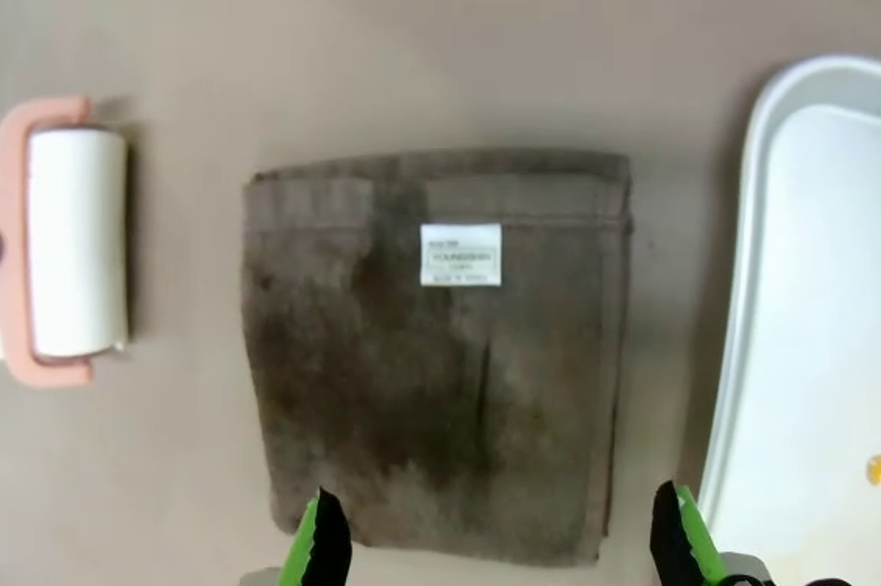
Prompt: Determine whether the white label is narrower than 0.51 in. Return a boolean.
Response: false

